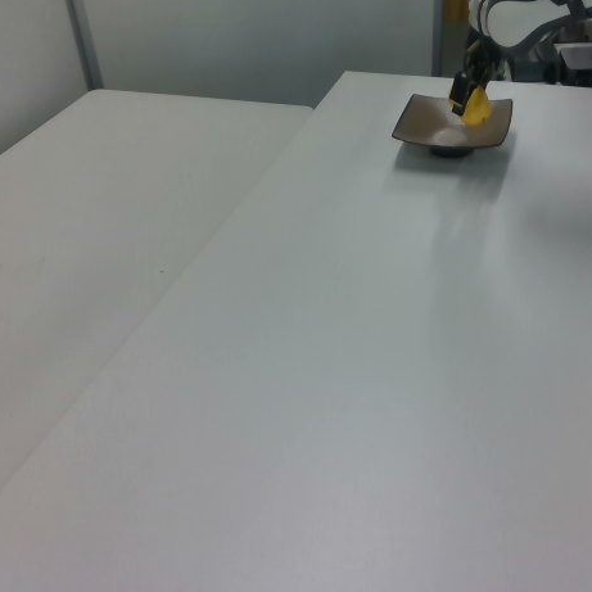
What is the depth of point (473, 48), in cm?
133.4
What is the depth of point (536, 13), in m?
1.104
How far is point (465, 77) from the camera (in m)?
1.347
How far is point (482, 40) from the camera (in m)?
1.323
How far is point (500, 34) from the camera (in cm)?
115.2
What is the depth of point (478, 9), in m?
1.274
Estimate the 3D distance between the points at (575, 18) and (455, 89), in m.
0.321
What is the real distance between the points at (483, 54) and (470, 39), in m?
0.034
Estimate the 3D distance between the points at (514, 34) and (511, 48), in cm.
2.7
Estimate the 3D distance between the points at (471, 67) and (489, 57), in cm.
3.9
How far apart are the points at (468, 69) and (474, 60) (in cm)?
1.8
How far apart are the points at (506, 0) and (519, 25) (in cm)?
4.0
